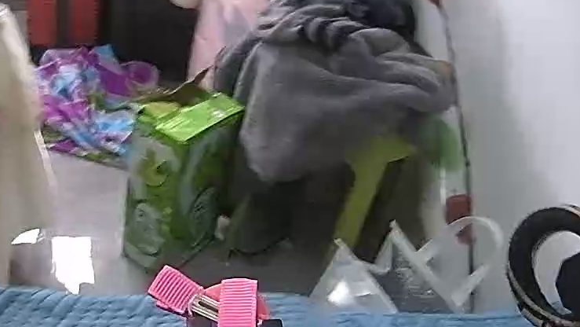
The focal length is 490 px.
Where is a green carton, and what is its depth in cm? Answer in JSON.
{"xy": [181, 148], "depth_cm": 78.3}
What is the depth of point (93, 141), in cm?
124.4
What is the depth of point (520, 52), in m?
0.733
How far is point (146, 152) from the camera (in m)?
0.830
